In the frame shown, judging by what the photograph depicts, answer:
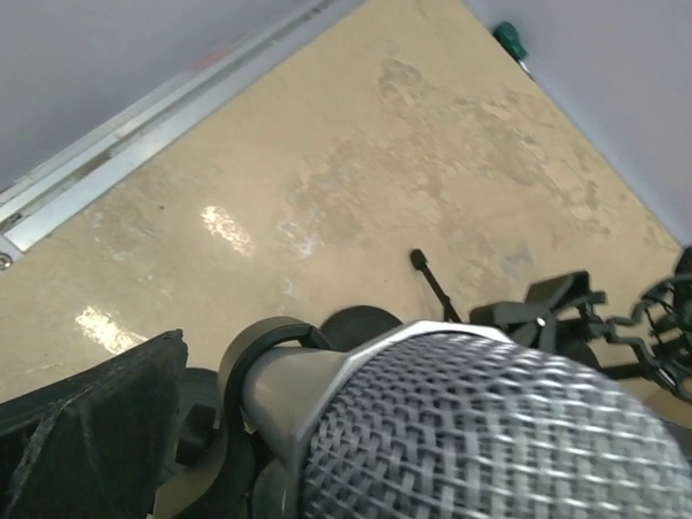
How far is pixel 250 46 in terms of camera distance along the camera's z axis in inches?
21.27

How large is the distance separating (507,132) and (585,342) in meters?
0.39

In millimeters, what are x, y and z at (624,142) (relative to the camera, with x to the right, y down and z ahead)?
(414, -173, 714)

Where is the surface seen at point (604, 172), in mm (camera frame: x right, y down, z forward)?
(380, -127, 708)

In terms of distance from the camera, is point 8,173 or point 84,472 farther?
point 8,173

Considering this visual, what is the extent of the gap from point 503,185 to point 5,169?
51.6 centimetres

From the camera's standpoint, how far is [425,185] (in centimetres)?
56.0

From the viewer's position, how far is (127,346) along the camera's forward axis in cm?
39.1

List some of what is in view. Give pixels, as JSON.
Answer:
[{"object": "microphone", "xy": [490, 443]}]

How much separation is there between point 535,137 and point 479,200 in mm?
159

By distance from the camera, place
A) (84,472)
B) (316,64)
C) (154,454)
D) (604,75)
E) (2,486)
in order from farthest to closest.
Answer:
1. (604,75)
2. (316,64)
3. (154,454)
4. (84,472)
5. (2,486)

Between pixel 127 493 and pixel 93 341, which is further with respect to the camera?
pixel 93 341

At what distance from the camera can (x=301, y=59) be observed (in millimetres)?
541

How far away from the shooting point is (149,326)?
401mm

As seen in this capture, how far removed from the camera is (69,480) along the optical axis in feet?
0.28

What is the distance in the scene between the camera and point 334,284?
1.569 feet

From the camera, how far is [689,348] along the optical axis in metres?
0.32
